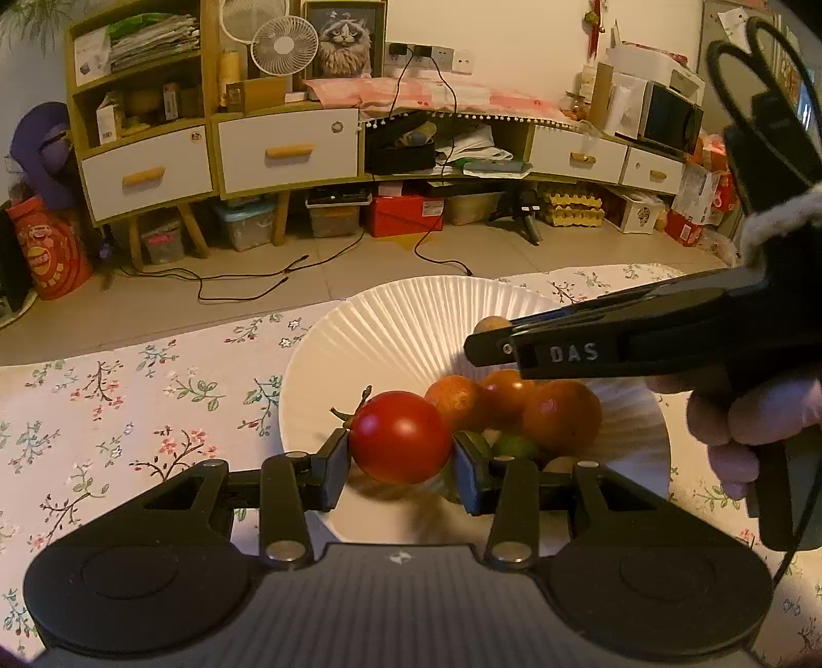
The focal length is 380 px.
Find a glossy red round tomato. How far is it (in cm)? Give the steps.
Location: (399, 437)
Edge pixels: (349, 438), (451, 438)
Span in the image = 451 − 349 = 102 px
Physical span ≈ 3.7 cm
Depth = focal length × physical span ÷ span in the image = 380 × 3.7 ÷ 102 = 13.8 cm
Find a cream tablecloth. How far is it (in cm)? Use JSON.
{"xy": [129, 391], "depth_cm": 21.6}
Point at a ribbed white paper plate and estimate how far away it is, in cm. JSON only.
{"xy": [411, 329], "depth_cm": 23.9}
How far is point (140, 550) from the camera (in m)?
0.050
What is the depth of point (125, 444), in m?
0.185
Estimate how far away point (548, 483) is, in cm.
9.0
